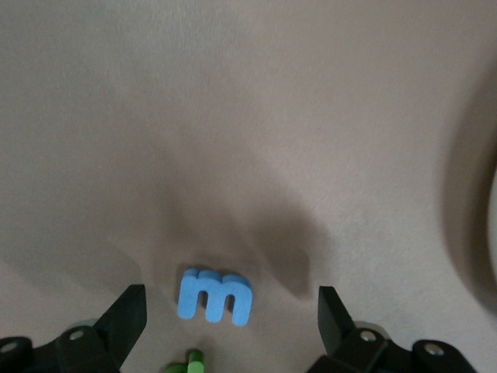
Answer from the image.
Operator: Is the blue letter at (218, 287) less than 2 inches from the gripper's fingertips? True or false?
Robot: true
